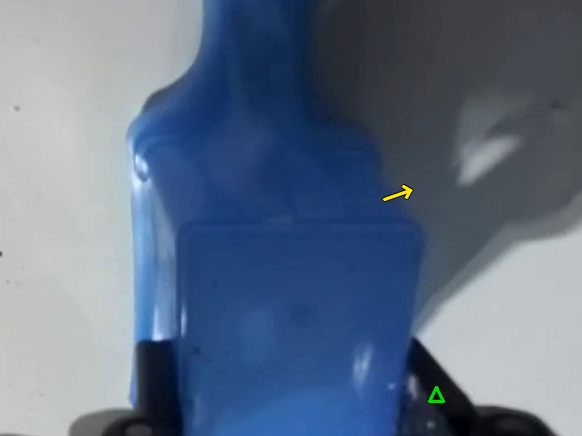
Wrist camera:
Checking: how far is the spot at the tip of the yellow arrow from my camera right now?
The camera sees the spot at the tip of the yellow arrow at a depth of 199 millimeters.
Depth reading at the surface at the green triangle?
The depth of the surface at the green triangle is 148 millimeters.
